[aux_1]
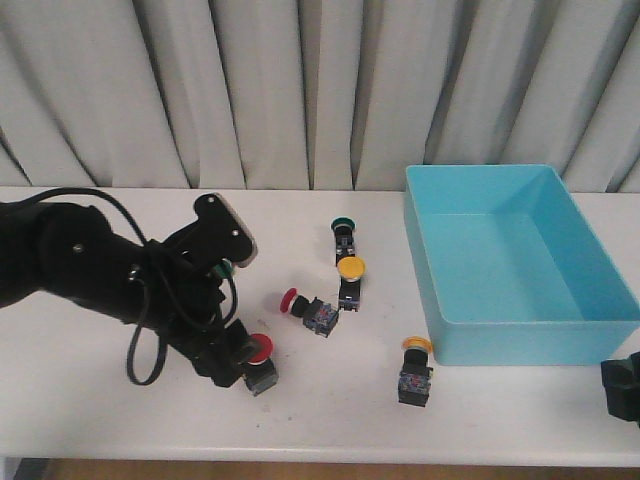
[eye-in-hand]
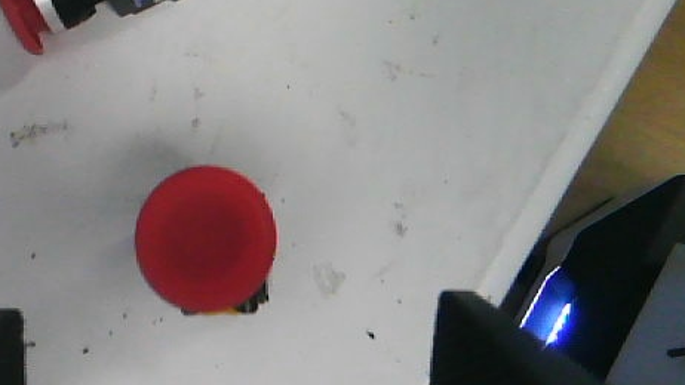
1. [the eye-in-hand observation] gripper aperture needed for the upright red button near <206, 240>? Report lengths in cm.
I'd say 3.7 cm.
